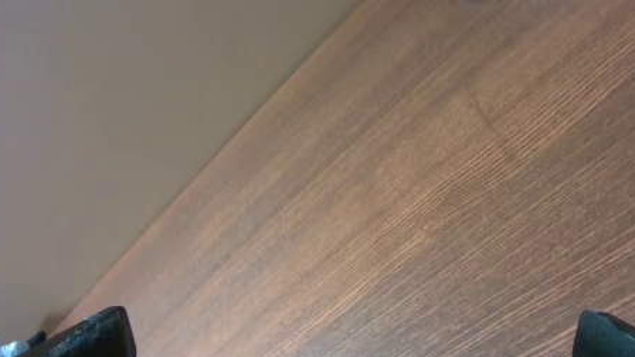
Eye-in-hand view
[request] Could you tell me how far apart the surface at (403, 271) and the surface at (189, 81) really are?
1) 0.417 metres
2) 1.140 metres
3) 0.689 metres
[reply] 1
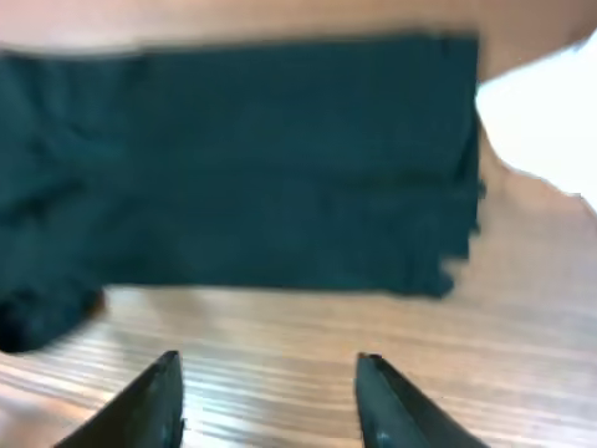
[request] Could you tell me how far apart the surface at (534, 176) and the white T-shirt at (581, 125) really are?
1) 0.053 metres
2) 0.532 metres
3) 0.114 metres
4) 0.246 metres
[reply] 1
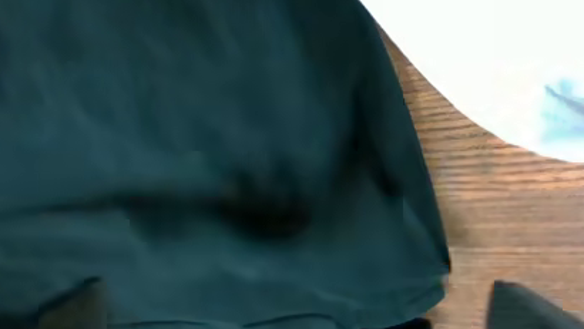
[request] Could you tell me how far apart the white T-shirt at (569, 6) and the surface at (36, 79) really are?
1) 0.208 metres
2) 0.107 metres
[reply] 1
